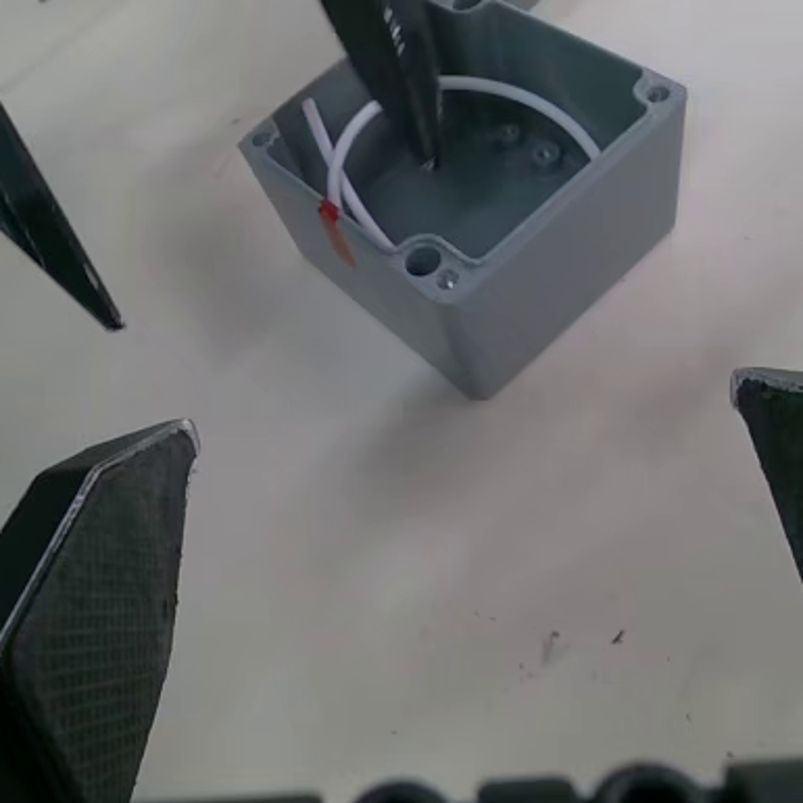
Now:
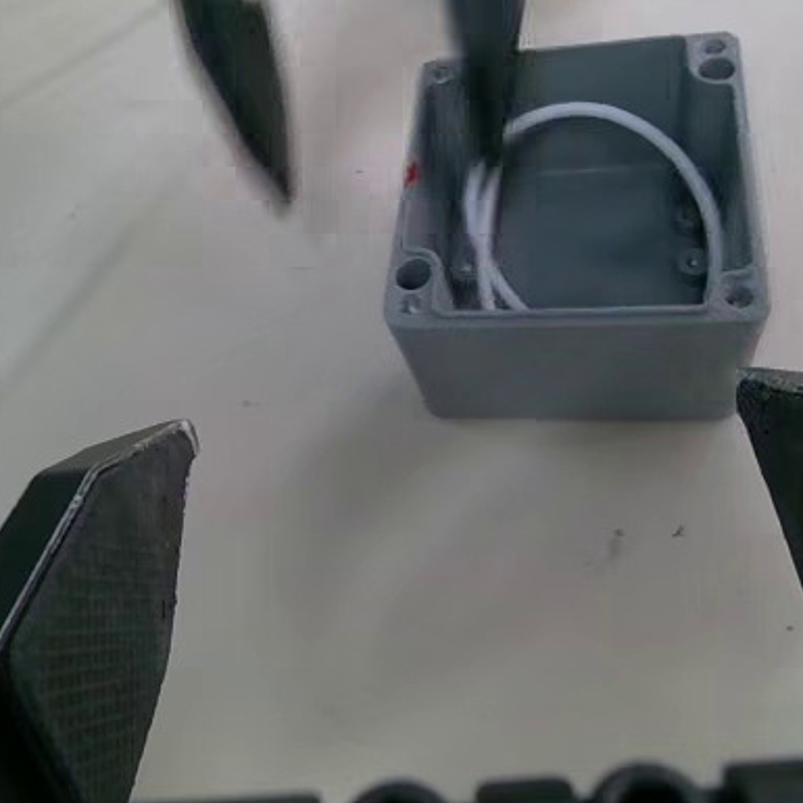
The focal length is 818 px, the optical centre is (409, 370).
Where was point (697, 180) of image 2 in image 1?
moved
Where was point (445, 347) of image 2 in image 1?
moved
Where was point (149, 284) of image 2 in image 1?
[97, 340]
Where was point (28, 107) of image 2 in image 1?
hidden
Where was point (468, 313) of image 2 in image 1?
moved
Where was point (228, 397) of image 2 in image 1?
hidden
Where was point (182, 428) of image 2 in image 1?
on the gripper
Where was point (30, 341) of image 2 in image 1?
out of view
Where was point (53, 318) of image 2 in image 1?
[0, 371]
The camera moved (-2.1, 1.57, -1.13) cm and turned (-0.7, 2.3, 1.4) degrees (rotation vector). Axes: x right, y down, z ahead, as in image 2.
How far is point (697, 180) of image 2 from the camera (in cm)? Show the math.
In image 1: it moved, so can't triangulate
Depth by eye ≈ 18.2 cm
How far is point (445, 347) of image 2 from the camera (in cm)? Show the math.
In image 1: it moved, so can't triangulate
Depth by eye ≈ 16.1 cm
